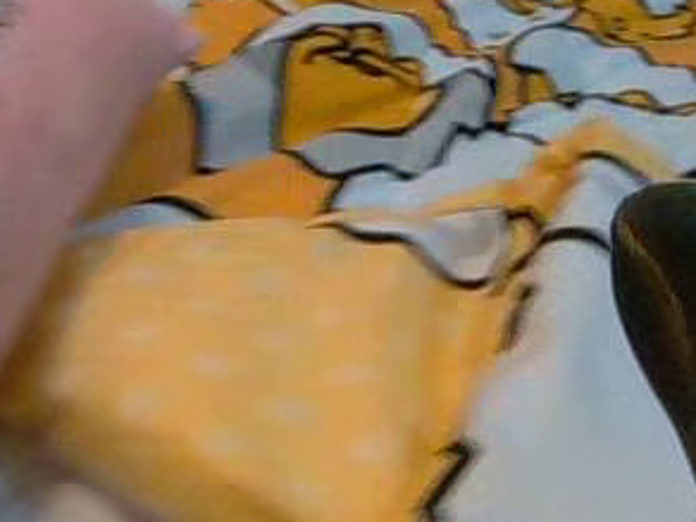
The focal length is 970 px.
how far away is the yellow cartoon-print blanket seen at (253, 406) from the camera in this shot
Give it in inches. Answer in JSON.
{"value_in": 11}

Estimate the real-world distance between the yellow cartoon-print blanket seen at (253, 406) and the spot at (628, 41). Give it in inches. Answer in JSON.
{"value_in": 19}

Is the spot at (692, 258) further away from the camera than the spot at (246, 408)? Answer in JSON.
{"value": false}

